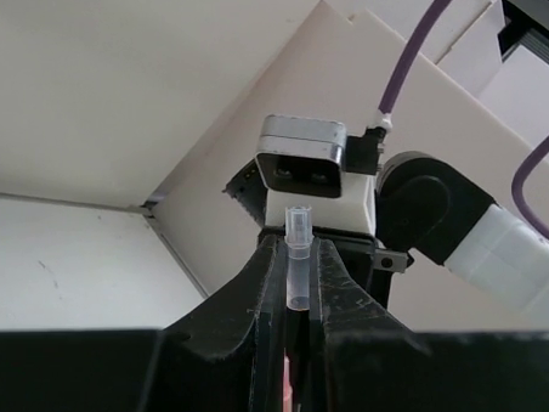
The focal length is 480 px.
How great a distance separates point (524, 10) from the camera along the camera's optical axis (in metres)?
3.506

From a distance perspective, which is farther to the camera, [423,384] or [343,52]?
[343,52]

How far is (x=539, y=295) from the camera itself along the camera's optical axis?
0.996ft

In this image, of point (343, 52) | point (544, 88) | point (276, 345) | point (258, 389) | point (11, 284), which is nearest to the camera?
point (258, 389)

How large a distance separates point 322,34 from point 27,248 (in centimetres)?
57.1

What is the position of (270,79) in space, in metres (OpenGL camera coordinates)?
(-0.007, 0.232, -0.871)

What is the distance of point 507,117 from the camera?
6.281 feet

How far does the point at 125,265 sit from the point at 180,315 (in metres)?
0.111

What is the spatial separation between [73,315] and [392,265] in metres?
0.455

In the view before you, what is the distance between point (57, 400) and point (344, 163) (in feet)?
0.670

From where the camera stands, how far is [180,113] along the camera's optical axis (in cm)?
78.7

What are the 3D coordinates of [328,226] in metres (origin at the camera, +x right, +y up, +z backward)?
(0.029, -0.011, -0.252)

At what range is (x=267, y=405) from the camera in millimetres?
81

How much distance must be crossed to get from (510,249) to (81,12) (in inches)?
20.17

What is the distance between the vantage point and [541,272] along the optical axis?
300 millimetres

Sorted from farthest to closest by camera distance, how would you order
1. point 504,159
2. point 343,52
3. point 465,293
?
point 343,52, point 465,293, point 504,159

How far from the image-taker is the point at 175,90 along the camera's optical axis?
0.739m

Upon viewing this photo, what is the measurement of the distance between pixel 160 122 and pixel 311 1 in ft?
1.044

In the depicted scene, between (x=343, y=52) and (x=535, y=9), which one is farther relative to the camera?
(x=535, y=9)

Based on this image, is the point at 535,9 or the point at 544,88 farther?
the point at 535,9

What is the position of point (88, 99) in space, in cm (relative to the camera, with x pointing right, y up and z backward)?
(-24.5, 14.1, -64.8)

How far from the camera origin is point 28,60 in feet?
1.823

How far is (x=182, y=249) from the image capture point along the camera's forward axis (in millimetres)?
944
